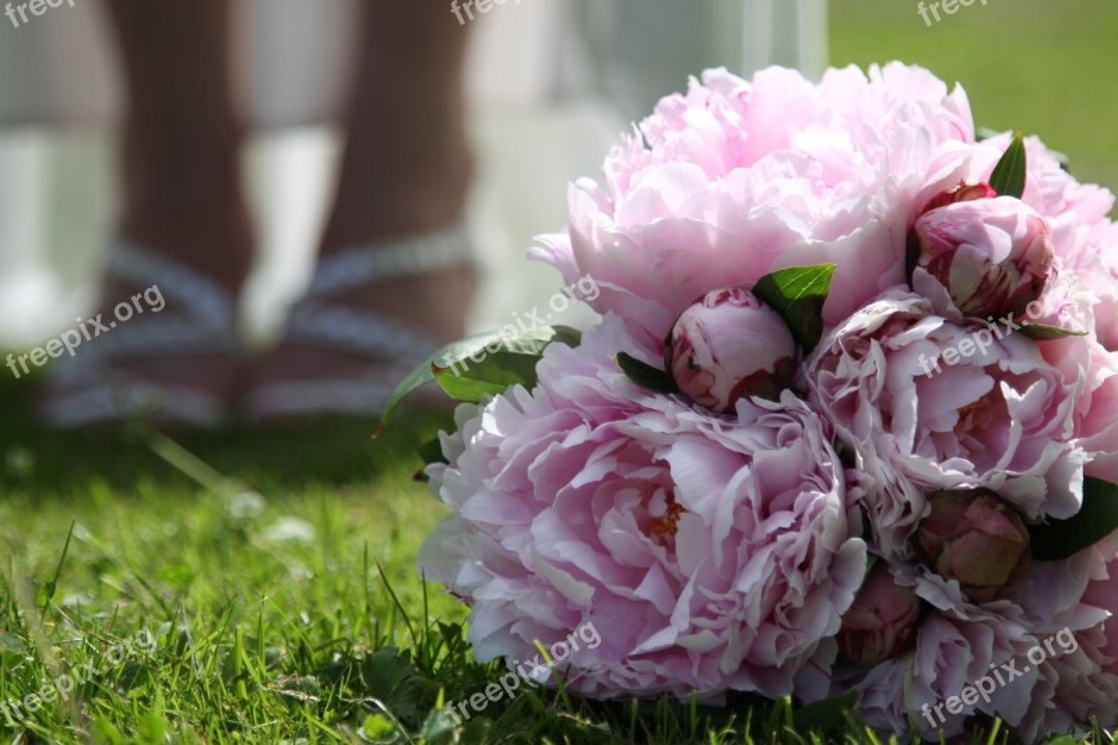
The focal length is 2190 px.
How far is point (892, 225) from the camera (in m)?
0.629
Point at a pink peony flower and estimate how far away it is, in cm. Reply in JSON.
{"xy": [646, 530], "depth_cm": 62.4}
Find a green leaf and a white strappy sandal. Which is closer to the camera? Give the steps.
Green leaf: pixel (482, 352), depth: about 65.8 cm
White strappy sandal: pixel (359, 327), depth: about 110.4 cm
Comparison: 65.8 < 110.4
Closer to the camera: green leaf
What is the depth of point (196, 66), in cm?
110.4
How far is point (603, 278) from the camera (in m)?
0.638
